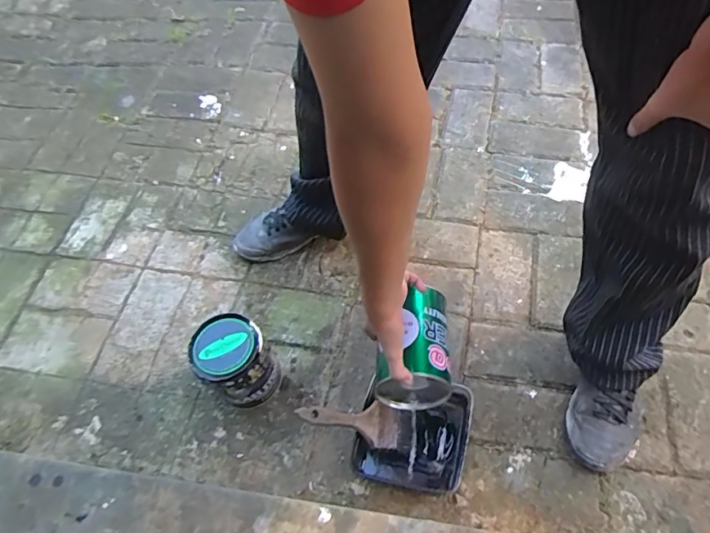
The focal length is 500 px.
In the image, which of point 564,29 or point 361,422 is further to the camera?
point 564,29

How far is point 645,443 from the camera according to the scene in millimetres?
730

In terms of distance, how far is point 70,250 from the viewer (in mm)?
1064

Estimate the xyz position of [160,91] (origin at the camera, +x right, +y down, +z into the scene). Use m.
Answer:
(-0.498, -0.453, 1.351)

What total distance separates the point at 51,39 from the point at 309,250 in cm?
117.5

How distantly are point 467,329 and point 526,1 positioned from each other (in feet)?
3.476

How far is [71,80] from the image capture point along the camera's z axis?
1.433m

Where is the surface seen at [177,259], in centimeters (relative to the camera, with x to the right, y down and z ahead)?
(-34.9, -1.4, 103.4)

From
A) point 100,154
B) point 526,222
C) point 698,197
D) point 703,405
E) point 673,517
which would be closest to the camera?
point 698,197

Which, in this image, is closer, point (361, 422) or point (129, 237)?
point (361, 422)

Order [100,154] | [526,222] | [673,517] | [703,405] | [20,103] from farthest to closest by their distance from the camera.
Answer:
[20,103]
[100,154]
[526,222]
[703,405]
[673,517]

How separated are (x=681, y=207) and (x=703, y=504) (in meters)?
0.479

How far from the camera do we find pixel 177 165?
1.189 metres

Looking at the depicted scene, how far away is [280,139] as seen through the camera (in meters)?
1.225

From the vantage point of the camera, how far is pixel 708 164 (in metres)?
0.432

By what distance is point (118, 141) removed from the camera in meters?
1.246

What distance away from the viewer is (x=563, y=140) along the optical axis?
3.692 feet

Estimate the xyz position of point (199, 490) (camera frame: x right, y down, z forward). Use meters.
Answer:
(-0.185, 0.270, 0.624)

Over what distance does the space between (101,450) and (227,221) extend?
47.7cm

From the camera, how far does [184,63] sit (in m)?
1.410

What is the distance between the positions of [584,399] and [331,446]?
1.294 feet

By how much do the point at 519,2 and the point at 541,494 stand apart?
4.287ft

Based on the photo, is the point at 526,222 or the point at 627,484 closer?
the point at 627,484
